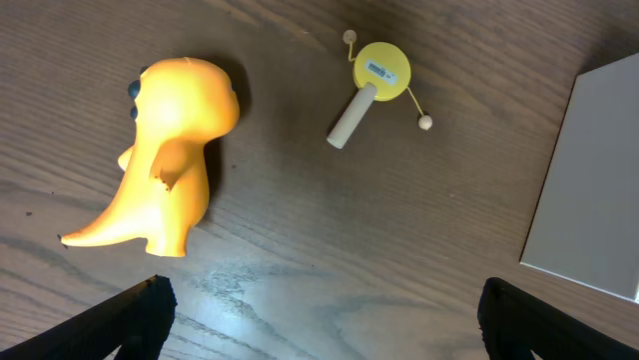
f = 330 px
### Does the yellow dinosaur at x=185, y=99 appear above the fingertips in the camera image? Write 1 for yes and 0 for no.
1.

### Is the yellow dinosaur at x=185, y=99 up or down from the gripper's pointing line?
In the gripper's own frame, the vertical direction toward the yellow dinosaur at x=185, y=99 is up.

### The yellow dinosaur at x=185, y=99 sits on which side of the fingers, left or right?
For alignment with the yellow dinosaur at x=185, y=99, the direction of travel is left.

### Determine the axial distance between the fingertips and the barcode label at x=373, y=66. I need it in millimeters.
Along the gripper's pointing direction, the barcode label at x=373, y=66 lies ahead of the fingertips by 218 millimeters.

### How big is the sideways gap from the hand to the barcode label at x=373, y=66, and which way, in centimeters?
The lateral move that lines the hand up with the barcode label at x=373, y=66 is 4 centimeters right.

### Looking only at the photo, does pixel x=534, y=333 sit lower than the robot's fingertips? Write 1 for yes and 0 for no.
1.

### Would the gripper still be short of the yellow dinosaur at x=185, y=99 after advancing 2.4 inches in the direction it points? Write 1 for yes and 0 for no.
1

